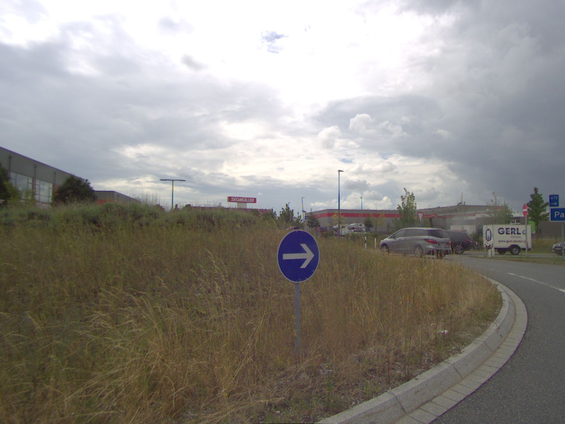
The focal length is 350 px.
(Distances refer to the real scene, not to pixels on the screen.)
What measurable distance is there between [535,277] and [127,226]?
35.9 feet

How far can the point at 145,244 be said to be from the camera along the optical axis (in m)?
7.22

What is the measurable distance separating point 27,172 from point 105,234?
188 feet

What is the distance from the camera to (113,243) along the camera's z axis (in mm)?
7185

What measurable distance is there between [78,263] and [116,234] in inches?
69.2

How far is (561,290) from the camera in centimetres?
764

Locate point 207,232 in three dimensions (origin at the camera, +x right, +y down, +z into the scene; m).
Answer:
(-1.94, 0.50, 9.02)

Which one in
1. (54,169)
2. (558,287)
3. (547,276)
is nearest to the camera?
(558,287)

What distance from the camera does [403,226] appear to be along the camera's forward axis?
133 ft

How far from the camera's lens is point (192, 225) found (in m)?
9.10

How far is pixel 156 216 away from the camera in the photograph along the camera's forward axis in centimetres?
1009

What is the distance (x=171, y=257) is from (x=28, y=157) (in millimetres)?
59599

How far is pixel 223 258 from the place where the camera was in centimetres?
690

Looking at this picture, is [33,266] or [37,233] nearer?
[33,266]

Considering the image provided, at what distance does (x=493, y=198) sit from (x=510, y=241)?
2122cm

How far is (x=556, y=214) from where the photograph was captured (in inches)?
711

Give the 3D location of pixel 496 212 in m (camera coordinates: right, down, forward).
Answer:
(26.58, 0.12, 42.45)

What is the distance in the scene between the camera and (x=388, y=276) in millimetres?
8471

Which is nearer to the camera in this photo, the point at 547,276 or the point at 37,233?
the point at 37,233

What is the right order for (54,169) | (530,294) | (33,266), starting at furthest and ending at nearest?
(54,169), (530,294), (33,266)

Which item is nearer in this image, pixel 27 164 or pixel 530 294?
pixel 530 294

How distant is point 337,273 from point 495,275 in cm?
610

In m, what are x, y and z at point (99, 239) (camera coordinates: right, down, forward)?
(-3.56, 0.51, 6.87)
